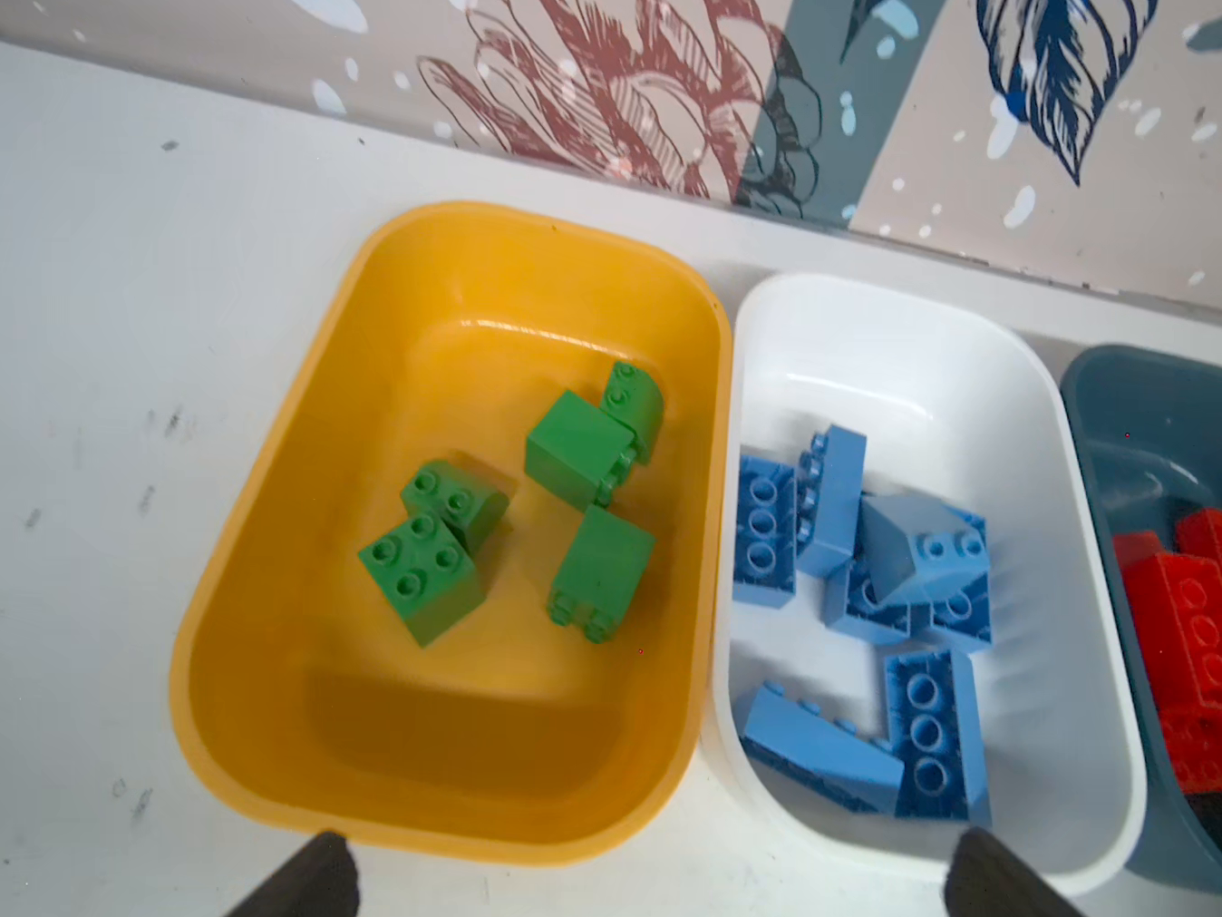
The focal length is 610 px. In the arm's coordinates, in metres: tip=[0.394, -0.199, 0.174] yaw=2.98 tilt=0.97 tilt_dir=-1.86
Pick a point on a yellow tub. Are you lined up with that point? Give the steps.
Yellow tub: pixel (509, 741)
Spot straight below the gripper: (577, 859)
Gap right in the image ~ -0.023 m
Gap up in the image ~ 0.040 m
Image right, in the arm's axes = (cos(yaw), sin(yaw)) = (cos(2.98), sin(2.98)) = (-0.987, 0.161)
Image up, in the arm's axes = (-sin(yaw), cos(yaw)) = (-0.161, -0.987)
Move = gap right * image right + gap up * image up = -0.023 * (-0.987, 0.161) + 0.040 * (-0.161, -0.987) = (0.016, -0.043) m
Target = tip + move = (0.394, -0.199) + (0.016, -0.043) = (0.410, -0.242) m
Length of the move = sqrt(0.016**2 + (-0.043)**2) = 0.046 m
Lined up (within 0.02 m)? 0.046 >= 0.02, so no
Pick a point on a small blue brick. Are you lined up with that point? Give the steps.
Small blue brick: pixel (829, 473)
Spot straight below the gripper: (577, 859)
Gap right in the image ~ 0.114 m
Gap up in the image ~ 0.151 m
Image right, in the arm's axes = (cos(yaw), sin(yaw)) = (cos(2.98), sin(2.98)) = (-0.987, 0.161)
Image up, in the arm's axes = (-sin(yaw), cos(yaw)) = (-0.161, -0.987)
Move = gap right * image right + gap up * image up = 0.114 * (-0.987, 0.161) + 0.151 * (-0.161, -0.987) = (-0.137, -0.131) m
Target = tip + move = (0.394, -0.199) + (-0.137, -0.131) = (0.257, -0.330) m
Length of the move = sqrt((-0.137)**2 + (-0.131)**2) = 0.190 m
Lined up (within 0.02 m)? 0.190 >= 0.02, so no
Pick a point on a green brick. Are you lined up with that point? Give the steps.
Green brick: pixel (599, 575)
Spot straight below the gripper: (577, 859)
Gap right in the image ~ 0.008 m
Gap up in the image ~ 0.095 m
Image right, in the arm's axes = (cos(yaw), sin(yaw)) = (cos(2.98), sin(2.98)) = (-0.987, 0.161)
Image up, in the arm's axes = (-sin(yaw), cos(yaw)) = (-0.161, -0.987)
Move = gap right * image right + gap up * image up = 0.008 * (-0.987, 0.161) + 0.095 * (-0.161, -0.987) = (-0.023, -0.092) m
Target = tip + move = (0.394, -0.199) + (-0.023, -0.092) = (0.371, -0.291) m
Length of the move = sqrt((-0.023)**2 + (-0.092)**2) = 0.095 m
Lined up (within 0.02 m)? 0.095 >= 0.02, so no
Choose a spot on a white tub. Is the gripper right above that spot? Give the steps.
White tub: pixel (859, 356)
Spot straight below the gripper: (577, 859)
Gap right in the image ~ 0.145 m
Gap up in the image ~ 0.226 m
Image right, in the arm's axes = (cos(yaw), sin(yaw)) = (cos(2.98), sin(2.98)) = (-0.987, 0.161)
Image up, in the arm's axes = (-sin(yaw), cos(yaw)) = (-0.161, -0.987)
Move = gap right * image right + gap up * image up = 0.145 * (-0.987, 0.161) + 0.226 * (-0.161, -0.987) = (-0.180, -0.200) m
Target = tip + move = (0.394, -0.199) + (-0.180, -0.200) = (0.214, -0.399) m
Length of the move = sqrt((-0.180)**2 + (-0.200)**2) = 0.269 m
Lined up (within 0.02 m)? 0.269 >= 0.02, so no
